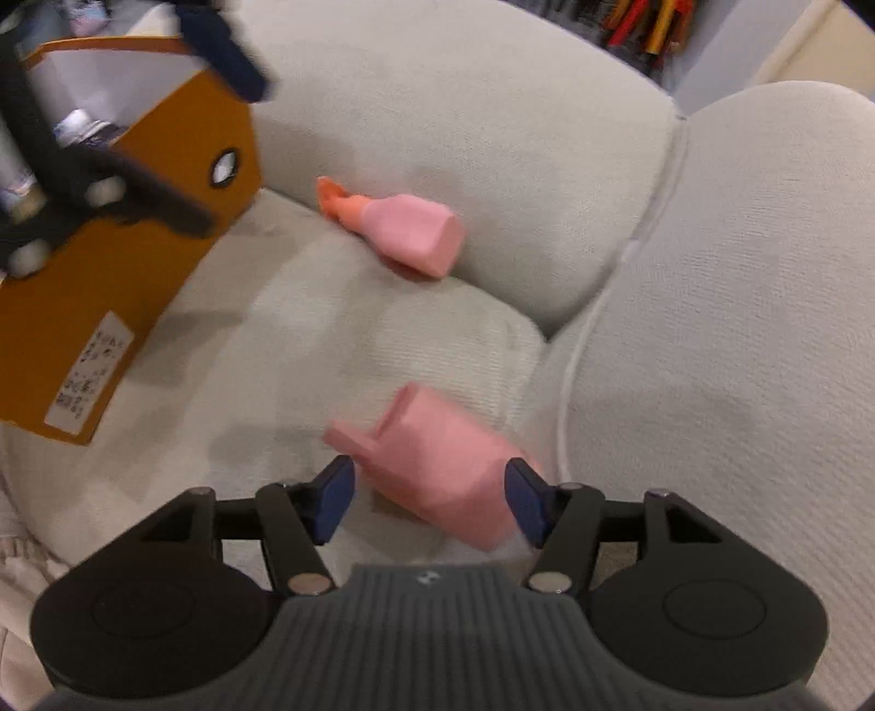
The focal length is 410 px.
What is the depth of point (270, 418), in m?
0.229
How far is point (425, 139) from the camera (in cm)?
28.4
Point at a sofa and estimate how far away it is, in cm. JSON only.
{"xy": [547, 137], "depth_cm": 28.7}
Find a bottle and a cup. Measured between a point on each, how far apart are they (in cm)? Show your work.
Bottle: pixel (407, 233), depth ≈ 26.2 cm
Cup: pixel (443, 465), depth ≈ 19.4 cm
Difference across the image ≈ 13.9 cm
Depth difference = 26.2 - 19.4 = 6.8 cm
Straight-line distance = √(difference across the image² + depth difference²) = √(13.9² + 6.8²) = 15.5 cm
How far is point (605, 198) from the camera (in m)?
0.286
